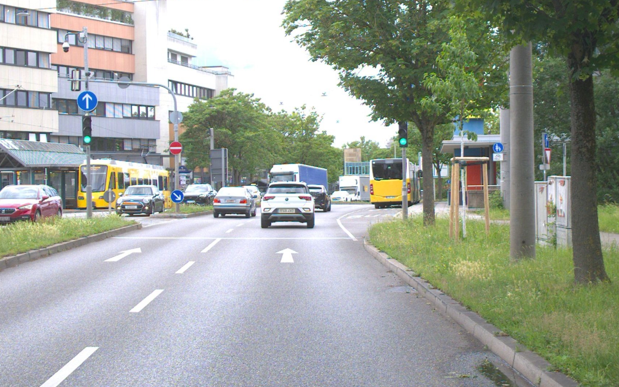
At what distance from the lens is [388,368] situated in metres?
10.1

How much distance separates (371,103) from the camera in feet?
98.5

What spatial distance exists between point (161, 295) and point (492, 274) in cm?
431

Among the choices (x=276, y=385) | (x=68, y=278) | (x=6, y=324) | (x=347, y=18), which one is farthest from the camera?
(x=347, y=18)

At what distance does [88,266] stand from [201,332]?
31.1 ft

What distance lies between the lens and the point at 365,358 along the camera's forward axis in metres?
10.6

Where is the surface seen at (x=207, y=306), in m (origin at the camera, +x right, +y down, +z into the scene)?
(-1.21, 1.33, 14.83)

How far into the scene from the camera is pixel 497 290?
579 inches

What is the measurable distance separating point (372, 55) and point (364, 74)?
0.56 metres

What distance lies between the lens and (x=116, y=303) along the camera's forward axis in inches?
602

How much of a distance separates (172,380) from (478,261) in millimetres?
9126

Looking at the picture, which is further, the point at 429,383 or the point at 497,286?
the point at 497,286

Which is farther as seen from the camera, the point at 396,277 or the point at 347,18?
the point at 347,18

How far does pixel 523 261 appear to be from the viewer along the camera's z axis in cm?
1834

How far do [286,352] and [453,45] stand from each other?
18.7m

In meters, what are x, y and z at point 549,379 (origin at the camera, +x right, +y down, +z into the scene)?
(1.69, 1.30, 8.83)

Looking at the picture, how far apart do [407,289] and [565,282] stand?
2.72 metres

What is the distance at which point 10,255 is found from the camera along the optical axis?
21.3m

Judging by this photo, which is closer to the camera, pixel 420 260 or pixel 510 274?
pixel 510 274

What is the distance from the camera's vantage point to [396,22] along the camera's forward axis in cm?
2995

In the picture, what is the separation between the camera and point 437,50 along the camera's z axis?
94.3 feet

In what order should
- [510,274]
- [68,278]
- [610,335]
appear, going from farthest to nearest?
[68,278], [510,274], [610,335]

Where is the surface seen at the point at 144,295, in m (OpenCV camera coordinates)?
(-2.16, 1.33, 16.37)
